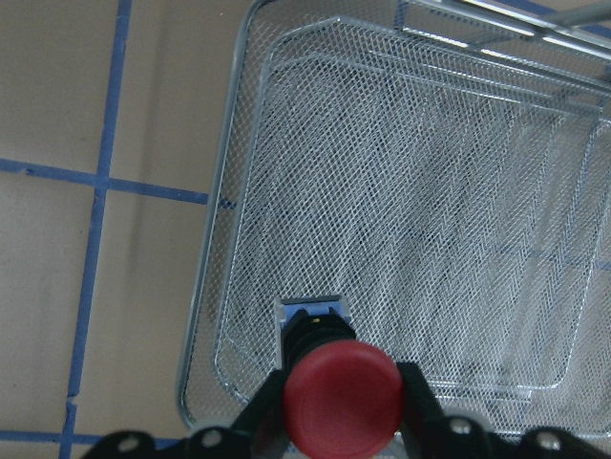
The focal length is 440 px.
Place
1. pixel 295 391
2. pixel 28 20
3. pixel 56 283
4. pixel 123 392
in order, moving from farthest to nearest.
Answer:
1. pixel 123 392
2. pixel 56 283
3. pixel 28 20
4. pixel 295 391

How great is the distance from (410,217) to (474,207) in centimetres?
6.5

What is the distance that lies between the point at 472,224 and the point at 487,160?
63 millimetres

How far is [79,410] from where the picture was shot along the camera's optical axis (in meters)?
0.409

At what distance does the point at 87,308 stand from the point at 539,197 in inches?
17.33

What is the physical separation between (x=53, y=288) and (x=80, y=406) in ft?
0.377

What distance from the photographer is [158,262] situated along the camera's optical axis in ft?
1.315

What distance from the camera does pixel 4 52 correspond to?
0.349 metres

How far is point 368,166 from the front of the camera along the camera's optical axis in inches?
15.95

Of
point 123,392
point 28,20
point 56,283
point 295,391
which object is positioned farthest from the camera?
point 123,392

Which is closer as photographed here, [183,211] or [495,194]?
[183,211]

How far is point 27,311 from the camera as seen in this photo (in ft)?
1.265

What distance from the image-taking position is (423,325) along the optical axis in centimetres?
43.7

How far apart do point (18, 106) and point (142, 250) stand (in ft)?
0.497

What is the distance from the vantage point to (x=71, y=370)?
401 mm

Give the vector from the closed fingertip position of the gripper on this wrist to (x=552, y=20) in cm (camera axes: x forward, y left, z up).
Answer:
(8.5, -12.4, 17.4)

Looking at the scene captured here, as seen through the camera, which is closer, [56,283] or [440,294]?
[56,283]

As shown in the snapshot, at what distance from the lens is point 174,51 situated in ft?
1.228

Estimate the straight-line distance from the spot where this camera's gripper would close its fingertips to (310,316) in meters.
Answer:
0.037

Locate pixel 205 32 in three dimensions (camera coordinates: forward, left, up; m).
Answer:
(0.377, 0.086, 0.167)

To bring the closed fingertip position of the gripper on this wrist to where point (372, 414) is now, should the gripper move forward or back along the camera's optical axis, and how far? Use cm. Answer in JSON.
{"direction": "back", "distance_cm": 2.4}

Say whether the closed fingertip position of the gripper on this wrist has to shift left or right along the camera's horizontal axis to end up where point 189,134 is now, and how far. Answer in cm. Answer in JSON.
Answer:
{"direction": "left", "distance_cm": 11.5}

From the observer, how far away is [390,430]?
0.455 ft

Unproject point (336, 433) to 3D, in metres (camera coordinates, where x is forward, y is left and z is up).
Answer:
(0.135, -0.009, -0.062)

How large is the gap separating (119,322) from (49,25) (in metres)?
0.255

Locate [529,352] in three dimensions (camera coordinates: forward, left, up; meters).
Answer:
(0.465, -0.233, -0.129)

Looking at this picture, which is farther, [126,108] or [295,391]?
[126,108]
